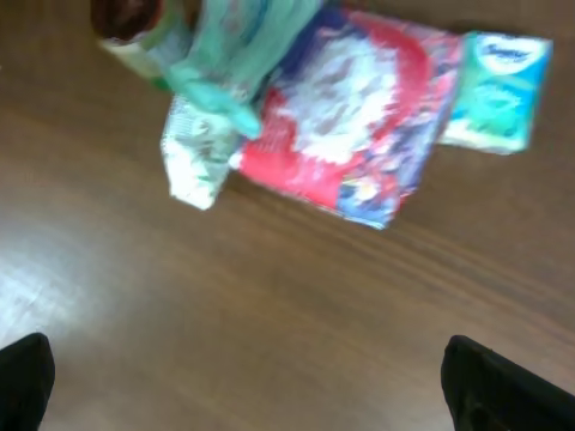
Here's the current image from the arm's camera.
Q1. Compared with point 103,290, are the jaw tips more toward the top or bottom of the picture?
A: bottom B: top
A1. A

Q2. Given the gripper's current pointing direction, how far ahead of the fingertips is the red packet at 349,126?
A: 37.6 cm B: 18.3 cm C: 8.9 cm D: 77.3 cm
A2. B

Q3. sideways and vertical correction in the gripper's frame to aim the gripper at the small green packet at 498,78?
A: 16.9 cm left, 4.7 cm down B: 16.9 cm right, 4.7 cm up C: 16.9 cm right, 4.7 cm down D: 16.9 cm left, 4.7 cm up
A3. B

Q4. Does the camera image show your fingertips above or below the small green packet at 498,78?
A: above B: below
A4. B

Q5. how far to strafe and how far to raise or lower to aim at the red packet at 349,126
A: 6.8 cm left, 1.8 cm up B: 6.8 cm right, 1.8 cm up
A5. B

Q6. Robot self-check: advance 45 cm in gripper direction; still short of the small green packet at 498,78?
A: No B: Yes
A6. A

